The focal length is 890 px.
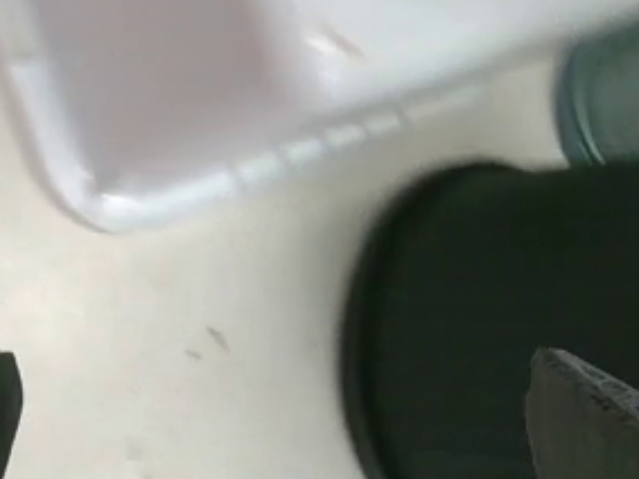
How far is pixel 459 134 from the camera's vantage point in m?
0.552

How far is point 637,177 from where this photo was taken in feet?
1.343

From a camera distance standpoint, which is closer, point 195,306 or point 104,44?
point 104,44

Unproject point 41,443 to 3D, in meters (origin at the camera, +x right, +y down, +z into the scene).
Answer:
(-0.118, 0.086, 0.366)

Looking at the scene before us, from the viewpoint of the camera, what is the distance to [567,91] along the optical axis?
0.617 meters

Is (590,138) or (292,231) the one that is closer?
(292,231)

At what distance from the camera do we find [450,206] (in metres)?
0.478

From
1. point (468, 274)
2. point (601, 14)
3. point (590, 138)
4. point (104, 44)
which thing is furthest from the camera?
point (590, 138)

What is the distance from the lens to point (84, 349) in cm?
38.2

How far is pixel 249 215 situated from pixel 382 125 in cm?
11.0

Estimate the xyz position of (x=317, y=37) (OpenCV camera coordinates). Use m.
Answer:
(-0.001, -0.066, 0.292)

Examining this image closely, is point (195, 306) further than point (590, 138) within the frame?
No

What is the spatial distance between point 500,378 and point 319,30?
0.197 m

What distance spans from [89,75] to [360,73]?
0.126 metres

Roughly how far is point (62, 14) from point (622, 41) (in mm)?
415

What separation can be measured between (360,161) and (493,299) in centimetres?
12.0

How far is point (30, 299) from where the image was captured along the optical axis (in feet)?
1.211

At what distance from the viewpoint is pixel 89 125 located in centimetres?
38.3

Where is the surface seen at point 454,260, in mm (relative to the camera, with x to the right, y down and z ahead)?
(67, 11, 448)

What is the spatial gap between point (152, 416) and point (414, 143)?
229 millimetres

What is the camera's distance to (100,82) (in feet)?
1.186

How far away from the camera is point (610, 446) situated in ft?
0.372

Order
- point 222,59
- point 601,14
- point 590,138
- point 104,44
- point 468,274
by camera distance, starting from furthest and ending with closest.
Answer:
point 590,138
point 468,274
point 601,14
point 104,44
point 222,59
